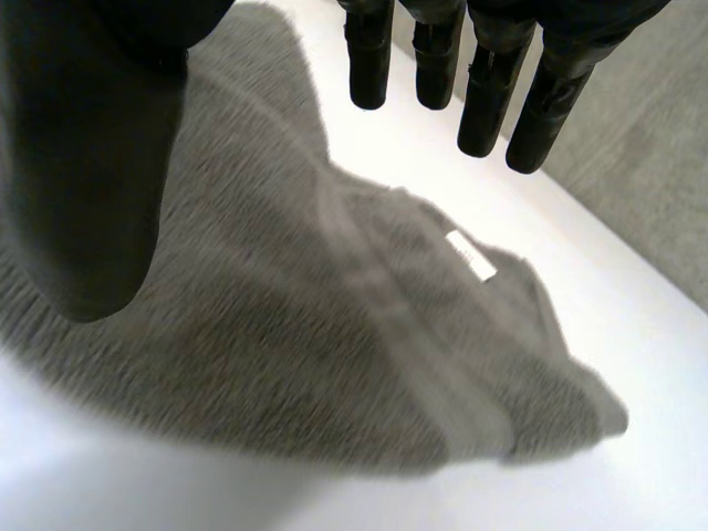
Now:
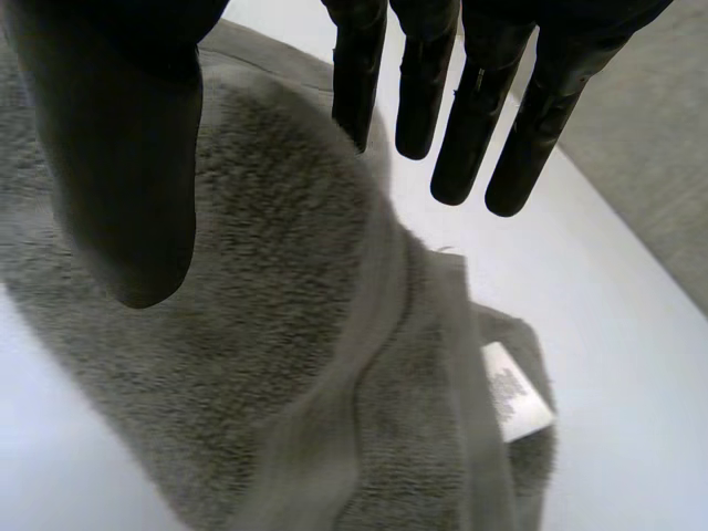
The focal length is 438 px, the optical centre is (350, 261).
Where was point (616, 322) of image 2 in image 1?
[576, 267]
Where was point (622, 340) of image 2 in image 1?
[584, 281]
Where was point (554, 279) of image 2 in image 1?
[521, 239]
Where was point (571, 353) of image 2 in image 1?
[552, 300]
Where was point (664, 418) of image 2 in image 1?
[631, 340]
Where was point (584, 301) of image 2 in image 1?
[548, 254]
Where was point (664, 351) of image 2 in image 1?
[616, 285]
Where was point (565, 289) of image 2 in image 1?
[532, 246]
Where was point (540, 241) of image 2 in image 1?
[500, 208]
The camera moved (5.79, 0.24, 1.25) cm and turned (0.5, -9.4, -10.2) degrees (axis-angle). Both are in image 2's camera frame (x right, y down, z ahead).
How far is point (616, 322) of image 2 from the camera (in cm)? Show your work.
In image 1: (576, 267)
Lens distortion: small
Without the rotation = (576, 267) rotated by (-0.5, 9.4, 10.2) degrees = (670, 323)
Shift in x = 670 - 616 = 54 px
Pixels from centre = 670 - 350 = 320 px
Depth = (focal length * move right - pixels from centre * move ahead) / shift = (438 * 5.79 - 320 * 1.25) / 54 = (2536.02 - 400) / 54 = 2136.02 / 54 = 39.6 cm
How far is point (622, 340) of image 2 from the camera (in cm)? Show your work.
In image 1: (584, 281)
Lens distortion: small
Without the rotation = (584, 281) rotated by (-0.5, 9.4, 10.2) degrees = (677, 340)
Shift in x = 677 - 622 = 55 px
Pixels from centre = 677 - 350 = 327 px
Depth = (focal length * move right - pixels from centre * move ahead) / shift = (438 * 5.79 - 327 * 1.25) / 55 = (2536.02 - 408.75) / 55 = 2127.27 / 55 = 38.7 cm
